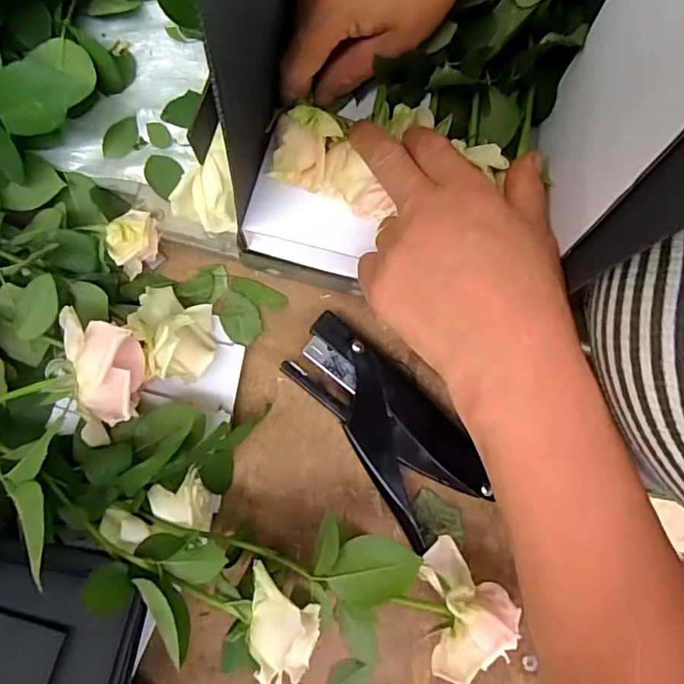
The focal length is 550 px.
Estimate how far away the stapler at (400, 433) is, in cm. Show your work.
Endpoints: (328, 311), (464, 494)
True size ≈ 14.0 cm
Size in the image = sqrt((464 - 328)^2 + (494 - 311)^2) = 228 px
Distance = focal length * true size / size in the image = 550 * 14.0 / 228 = 33.8 cm
